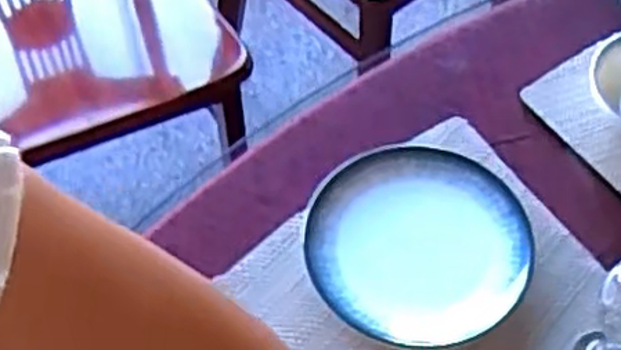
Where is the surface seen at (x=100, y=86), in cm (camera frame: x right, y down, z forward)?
(-39.5, -16.7, 177.9)

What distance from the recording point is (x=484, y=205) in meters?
0.733

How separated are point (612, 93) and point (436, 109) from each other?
15.3 cm

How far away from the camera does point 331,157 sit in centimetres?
76.8

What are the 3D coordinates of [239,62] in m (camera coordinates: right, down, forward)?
(-0.099, -0.160, 1.326)

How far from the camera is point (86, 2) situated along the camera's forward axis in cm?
178.6

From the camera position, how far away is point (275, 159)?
2.529 feet

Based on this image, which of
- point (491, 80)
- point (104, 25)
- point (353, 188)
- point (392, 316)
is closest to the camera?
point (392, 316)

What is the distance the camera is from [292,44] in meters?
1.856

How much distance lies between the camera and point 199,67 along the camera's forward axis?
5.291 feet

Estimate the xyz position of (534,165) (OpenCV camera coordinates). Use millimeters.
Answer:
(198, -9, 795)

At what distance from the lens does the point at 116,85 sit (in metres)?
1.791

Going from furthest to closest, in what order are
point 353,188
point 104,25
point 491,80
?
point 104,25, point 491,80, point 353,188

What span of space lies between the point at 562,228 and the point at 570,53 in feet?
0.631

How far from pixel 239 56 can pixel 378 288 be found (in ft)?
2.278

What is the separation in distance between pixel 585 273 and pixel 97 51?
136.0 centimetres

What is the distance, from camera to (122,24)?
182.1 cm

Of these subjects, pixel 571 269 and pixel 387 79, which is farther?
pixel 387 79

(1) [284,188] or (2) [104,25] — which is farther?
(2) [104,25]

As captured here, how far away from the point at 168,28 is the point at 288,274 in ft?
3.113

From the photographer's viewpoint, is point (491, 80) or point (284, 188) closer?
point (284, 188)

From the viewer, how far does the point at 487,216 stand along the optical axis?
2.382 feet

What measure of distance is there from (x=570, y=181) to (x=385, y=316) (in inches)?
8.94
